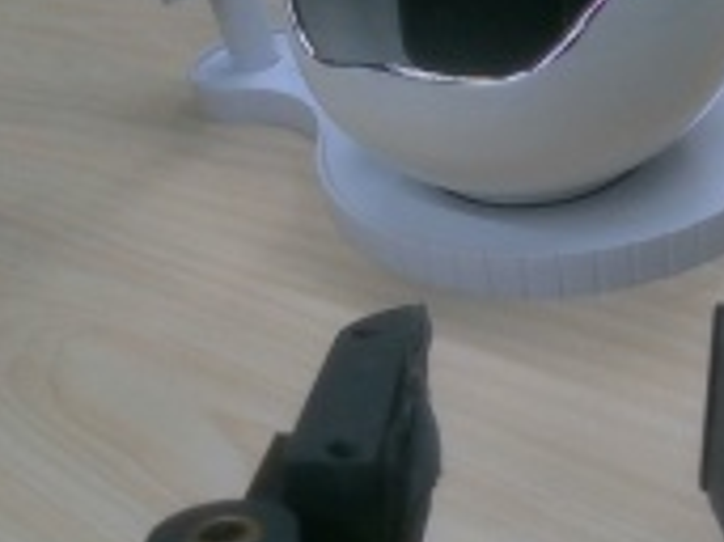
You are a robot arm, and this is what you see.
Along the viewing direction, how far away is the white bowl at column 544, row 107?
22.2 cm.

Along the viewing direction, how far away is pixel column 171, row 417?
25.7 cm.

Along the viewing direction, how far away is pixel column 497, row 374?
24.1 cm.

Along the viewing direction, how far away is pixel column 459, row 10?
27.4 cm.

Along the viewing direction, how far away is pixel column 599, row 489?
20.4 cm.

